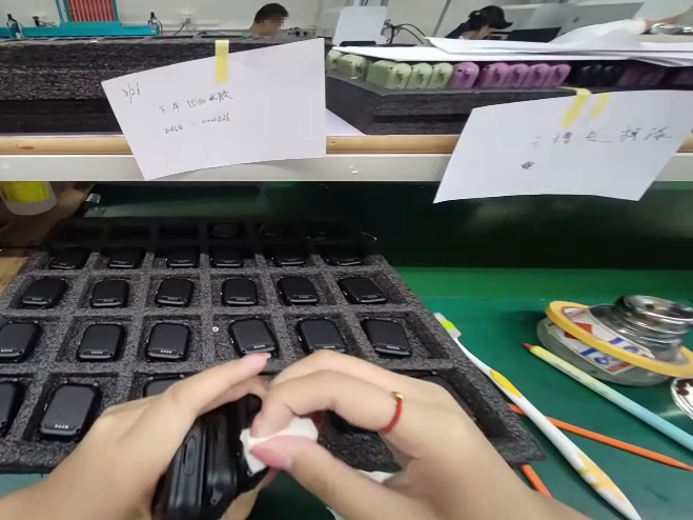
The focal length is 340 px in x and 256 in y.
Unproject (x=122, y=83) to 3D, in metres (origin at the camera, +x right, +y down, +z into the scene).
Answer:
(-0.123, -0.140, 0.154)

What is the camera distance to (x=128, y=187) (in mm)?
566

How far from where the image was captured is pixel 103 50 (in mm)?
143

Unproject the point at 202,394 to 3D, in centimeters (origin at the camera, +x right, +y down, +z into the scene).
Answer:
(-6.4, 8.3, 15.8)

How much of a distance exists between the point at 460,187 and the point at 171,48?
0.26 meters

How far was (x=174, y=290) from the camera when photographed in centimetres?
33.8

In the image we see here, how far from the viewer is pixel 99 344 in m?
0.26

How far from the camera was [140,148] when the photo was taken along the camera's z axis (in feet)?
0.64

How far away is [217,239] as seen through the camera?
0.43 m

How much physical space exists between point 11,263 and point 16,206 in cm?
13.5

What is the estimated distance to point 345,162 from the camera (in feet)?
0.90

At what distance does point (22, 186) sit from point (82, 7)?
2759 mm

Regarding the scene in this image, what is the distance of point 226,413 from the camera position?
179mm

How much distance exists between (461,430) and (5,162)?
33.5 cm

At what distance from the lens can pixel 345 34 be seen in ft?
6.55

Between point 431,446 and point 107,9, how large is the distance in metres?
3.16

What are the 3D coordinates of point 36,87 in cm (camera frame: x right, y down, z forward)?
(-18.4, -14.4, 14.1)

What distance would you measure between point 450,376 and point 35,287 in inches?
16.03
